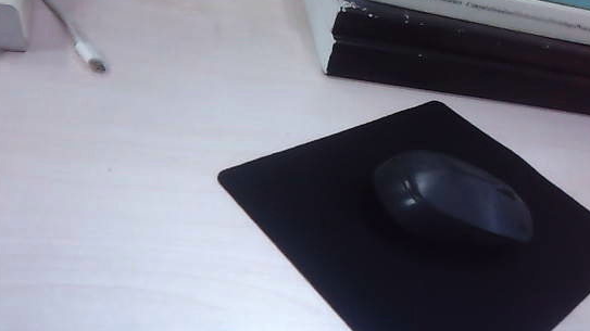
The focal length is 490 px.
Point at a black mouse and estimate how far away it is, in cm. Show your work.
Pixel: (442, 199)
Edge pixels: (374, 176), (533, 228)
Span in pixels = √((533 − 374)² + (228 − 176)²) = 167 px
Real span ≈ 9.6 cm
Depth = focal length × real span ÷ span in pixels = 490 × 9.6 ÷ 167 = 28.2 cm
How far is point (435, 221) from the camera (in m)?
0.27
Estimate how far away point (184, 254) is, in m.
0.24
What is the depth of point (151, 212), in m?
0.26
